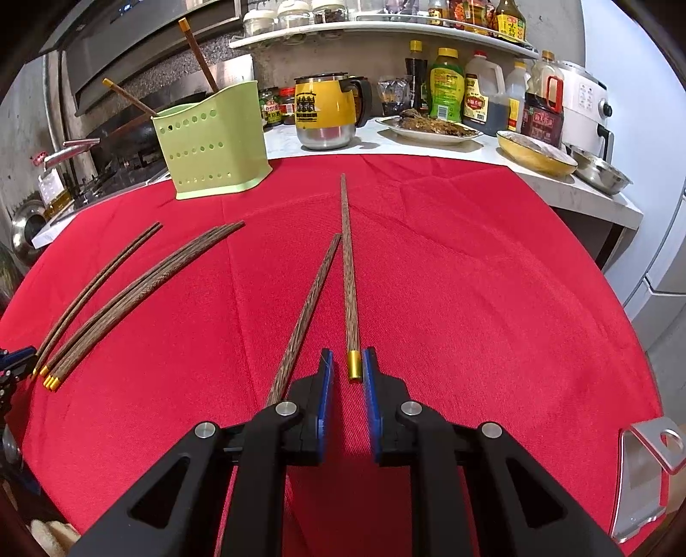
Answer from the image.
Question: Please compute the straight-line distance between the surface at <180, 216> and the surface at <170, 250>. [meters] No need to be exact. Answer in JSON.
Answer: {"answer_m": 0.08}

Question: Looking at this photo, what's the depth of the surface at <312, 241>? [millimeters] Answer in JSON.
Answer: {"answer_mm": 205}

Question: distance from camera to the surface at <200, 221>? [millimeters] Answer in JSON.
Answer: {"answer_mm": 249}

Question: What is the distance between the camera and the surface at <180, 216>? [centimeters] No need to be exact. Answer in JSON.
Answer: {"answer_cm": 27}

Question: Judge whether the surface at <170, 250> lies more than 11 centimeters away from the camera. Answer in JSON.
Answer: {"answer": true}

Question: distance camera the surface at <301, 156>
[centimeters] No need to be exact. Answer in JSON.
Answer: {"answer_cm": 36}

